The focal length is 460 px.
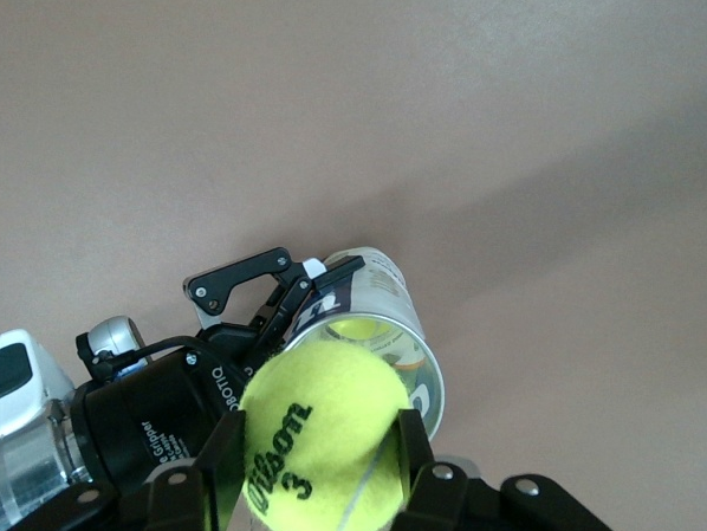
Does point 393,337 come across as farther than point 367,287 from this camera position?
No

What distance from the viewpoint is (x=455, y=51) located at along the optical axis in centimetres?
35.4

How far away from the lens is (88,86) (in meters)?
0.379

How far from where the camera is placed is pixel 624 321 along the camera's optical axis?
15.63 inches

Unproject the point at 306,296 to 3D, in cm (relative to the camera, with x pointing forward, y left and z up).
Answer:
(24.7, 2.5, -1.7)

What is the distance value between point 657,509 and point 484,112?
415mm

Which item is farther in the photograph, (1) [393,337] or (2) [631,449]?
(2) [631,449]

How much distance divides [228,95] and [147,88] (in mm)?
69

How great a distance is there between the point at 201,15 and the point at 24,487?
34.0cm

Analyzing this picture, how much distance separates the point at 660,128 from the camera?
35.7 centimetres

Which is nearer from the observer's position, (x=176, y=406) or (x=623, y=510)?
(x=176, y=406)

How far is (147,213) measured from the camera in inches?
15.88

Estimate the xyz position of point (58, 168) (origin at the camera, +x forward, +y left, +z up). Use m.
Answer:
(0.398, 0.260, 0.086)

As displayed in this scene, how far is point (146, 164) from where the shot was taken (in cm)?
39.2

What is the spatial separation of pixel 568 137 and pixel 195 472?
361 millimetres

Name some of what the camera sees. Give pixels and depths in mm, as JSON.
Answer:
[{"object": "ball", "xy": [326, 434], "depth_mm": 137}]

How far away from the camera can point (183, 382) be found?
0.684 ft

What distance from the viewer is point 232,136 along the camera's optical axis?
38.3 centimetres
